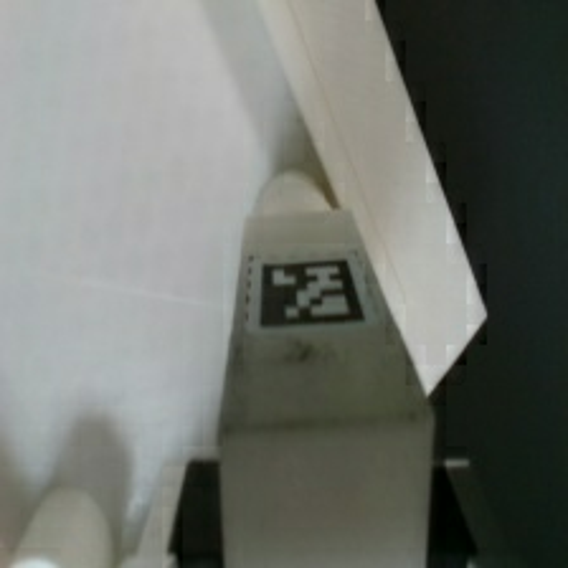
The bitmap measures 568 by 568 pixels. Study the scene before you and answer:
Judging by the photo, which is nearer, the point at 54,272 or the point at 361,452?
the point at 361,452

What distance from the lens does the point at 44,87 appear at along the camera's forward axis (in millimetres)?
139

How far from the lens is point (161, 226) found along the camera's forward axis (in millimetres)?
148

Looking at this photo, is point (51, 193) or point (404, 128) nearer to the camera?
point (404, 128)

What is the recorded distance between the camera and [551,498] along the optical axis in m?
0.177

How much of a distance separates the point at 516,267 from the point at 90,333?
0.547 ft

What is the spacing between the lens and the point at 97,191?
14.5cm

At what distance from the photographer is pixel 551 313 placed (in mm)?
165

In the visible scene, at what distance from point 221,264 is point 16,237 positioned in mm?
74

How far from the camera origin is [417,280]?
0.431ft

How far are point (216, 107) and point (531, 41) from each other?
0.384 feet

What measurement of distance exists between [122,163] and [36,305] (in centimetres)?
4.5

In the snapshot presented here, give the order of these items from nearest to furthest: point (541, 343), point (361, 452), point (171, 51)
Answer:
point (361, 452), point (171, 51), point (541, 343)

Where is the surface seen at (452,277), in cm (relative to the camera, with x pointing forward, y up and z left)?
(13.2, 0.0, -5.4)

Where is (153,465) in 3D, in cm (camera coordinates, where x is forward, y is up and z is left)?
(16.1, -4.2, 5.4)

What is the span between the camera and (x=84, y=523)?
0.153 m

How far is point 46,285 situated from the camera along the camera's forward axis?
149 millimetres

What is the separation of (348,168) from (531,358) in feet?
0.327

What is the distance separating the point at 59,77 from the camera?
13.9 centimetres

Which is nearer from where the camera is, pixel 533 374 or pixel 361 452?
pixel 361 452

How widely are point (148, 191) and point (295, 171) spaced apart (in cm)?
5.4

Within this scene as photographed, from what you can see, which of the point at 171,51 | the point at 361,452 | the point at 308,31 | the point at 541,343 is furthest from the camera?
the point at 541,343

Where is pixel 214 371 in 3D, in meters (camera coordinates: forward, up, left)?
(0.157, -0.020, 0.029)
